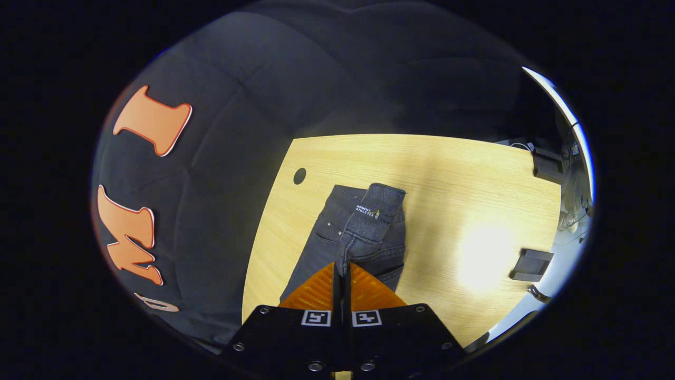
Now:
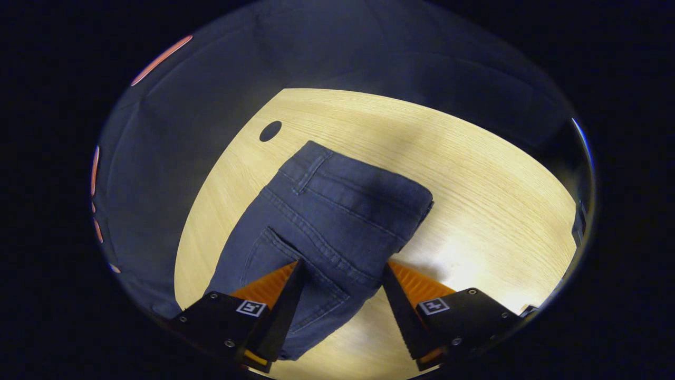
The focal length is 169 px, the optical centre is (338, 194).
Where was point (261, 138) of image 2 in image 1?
[295, 182]
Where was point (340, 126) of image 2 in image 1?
[343, 164]
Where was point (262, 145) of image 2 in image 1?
[297, 187]
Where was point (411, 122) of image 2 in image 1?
[380, 150]
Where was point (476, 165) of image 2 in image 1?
[421, 164]
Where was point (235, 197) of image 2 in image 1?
[293, 223]
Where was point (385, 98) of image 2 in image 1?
[362, 137]
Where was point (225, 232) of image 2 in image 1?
[292, 247]
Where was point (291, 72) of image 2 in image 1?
[292, 126]
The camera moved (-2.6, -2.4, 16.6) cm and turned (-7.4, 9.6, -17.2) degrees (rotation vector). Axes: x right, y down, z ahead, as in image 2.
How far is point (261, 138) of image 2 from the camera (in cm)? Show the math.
In image 1: (295, 182)
Lens distortion: too large to triangulate
Depth ≈ 30.4 cm
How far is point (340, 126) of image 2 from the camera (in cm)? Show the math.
In image 1: (343, 164)
Lens distortion: too large to triangulate
Depth ≈ 23.1 cm
